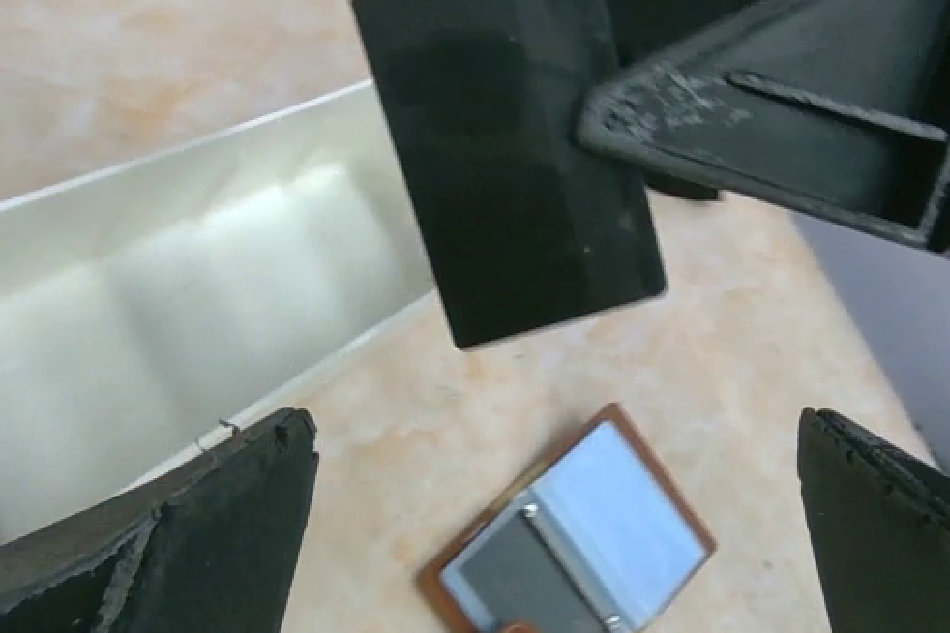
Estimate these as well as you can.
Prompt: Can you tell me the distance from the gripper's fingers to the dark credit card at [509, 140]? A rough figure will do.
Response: 7 centimeters

